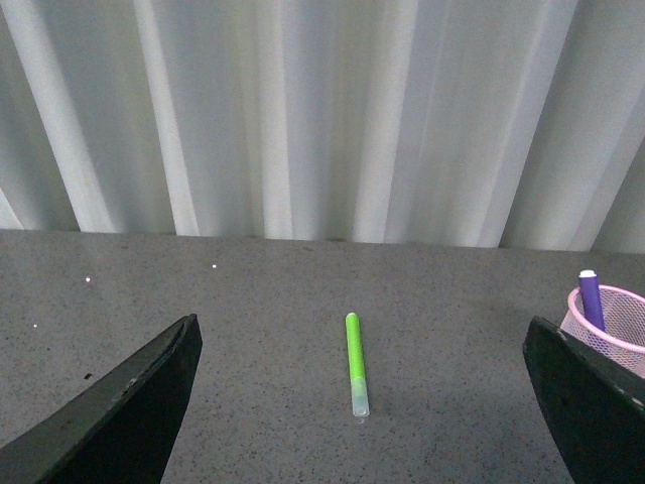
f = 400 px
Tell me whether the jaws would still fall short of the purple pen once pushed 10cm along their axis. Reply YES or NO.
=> YES.
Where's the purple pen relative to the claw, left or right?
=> Right.
